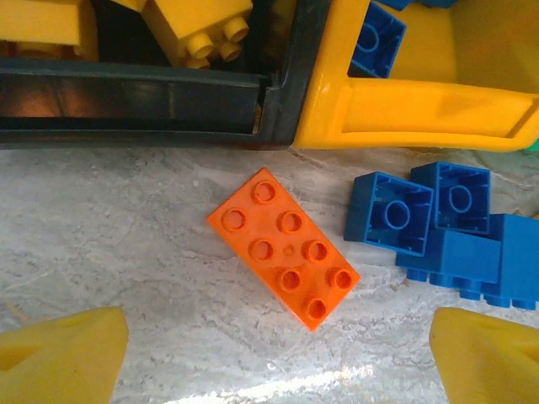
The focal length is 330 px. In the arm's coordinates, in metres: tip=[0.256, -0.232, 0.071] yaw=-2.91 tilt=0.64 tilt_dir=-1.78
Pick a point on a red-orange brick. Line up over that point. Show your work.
Red-orange brick: at (283, 249)
Going straight down, the gripper lands at: (240, 296)
Gap right in the picture: about 0.013 m
Gap up in the picture: about 0.022 m
Picture right, in the arm's axes = (cos(yaw), sin(yaw)) = (cos(-2.91), sin(-2.91)) = (-0.973, -0.230)
Picture up, in the arm's axes = (-sin(yaw), cos(yaw)) = (0.230, -0.973)
Move = gap right * picture right + gap up * picture up = 0.013 * (-0.973, -0.230) + 0.022 * (0.230, -0.973) = (-0.008, -0.024) m
Target = tip + move = (0.256, -0.232) + (-0.008, -0.024) = (0.248, -0.256) m
Length of the move = sqrt((-0.008)^2 + (-0.024)^2) = 0.025 m
Lined up before moving (within 0.02 m)? 0.025 >= 0.02, so no
